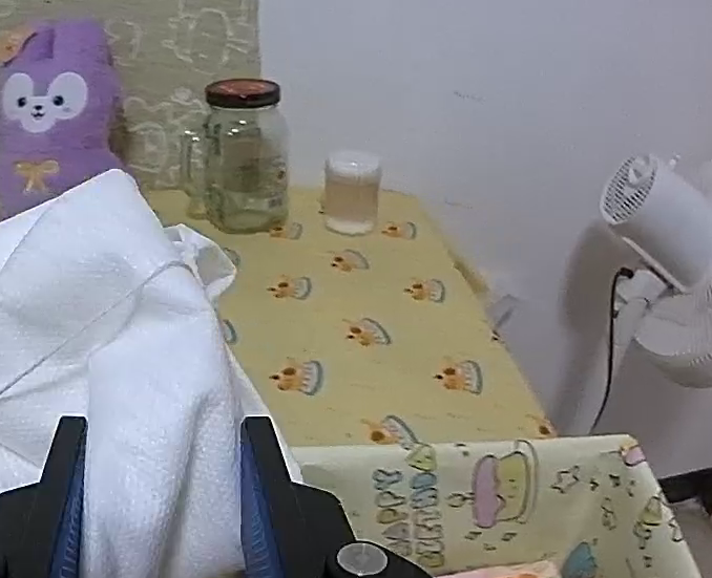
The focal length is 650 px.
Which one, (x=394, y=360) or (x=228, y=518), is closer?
(x=228, y=518)

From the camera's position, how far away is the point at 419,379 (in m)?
0.457

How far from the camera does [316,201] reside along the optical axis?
2.338 ft

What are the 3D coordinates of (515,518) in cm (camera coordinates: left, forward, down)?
(-7.7, 27.8, 10.2)

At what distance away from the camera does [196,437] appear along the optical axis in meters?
0.105

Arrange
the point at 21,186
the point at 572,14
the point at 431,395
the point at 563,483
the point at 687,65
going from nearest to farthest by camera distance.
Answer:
1. the point at 563,483
2. the point at 431,395
3. the point at 21,186
4. the point at 572,14
5. the point at 687,65

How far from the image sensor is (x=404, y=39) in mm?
681

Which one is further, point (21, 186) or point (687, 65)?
point (687, 65)

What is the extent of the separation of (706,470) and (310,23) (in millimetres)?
1238

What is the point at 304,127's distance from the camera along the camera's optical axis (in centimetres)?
70.8

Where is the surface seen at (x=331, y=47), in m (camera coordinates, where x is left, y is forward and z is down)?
(0.017, 0.669, -0.258)

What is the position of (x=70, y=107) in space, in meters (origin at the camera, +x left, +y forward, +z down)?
(0.265, 0.556, -0.176)

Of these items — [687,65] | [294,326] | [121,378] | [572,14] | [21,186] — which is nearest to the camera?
[121,378]

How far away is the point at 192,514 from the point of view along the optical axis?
106 millimetres

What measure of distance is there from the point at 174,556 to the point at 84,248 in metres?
0.061

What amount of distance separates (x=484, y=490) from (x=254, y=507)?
7.65 inches

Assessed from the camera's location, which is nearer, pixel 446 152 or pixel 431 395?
pixel 431 395

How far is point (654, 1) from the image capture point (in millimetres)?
712

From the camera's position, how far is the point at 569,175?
0.809m

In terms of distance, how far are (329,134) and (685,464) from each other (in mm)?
1047

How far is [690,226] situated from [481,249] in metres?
0.282

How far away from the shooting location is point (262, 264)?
576 mm

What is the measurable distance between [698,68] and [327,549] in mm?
904
